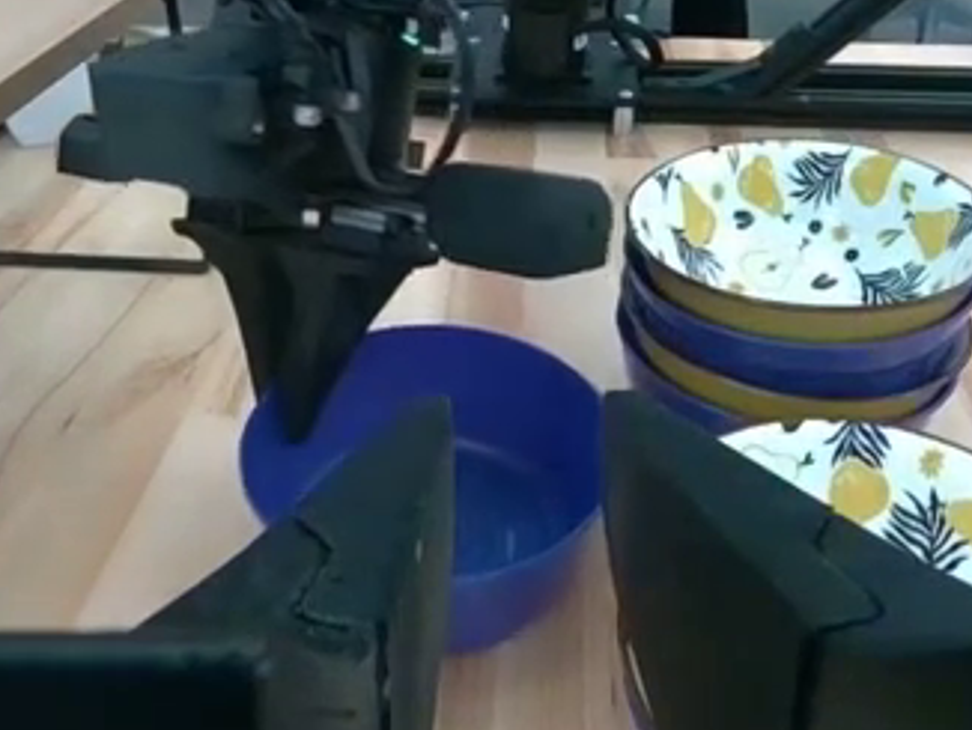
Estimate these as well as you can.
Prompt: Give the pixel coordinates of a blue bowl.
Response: (514, 511)

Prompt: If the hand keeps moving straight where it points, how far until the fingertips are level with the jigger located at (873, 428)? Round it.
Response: not in frame

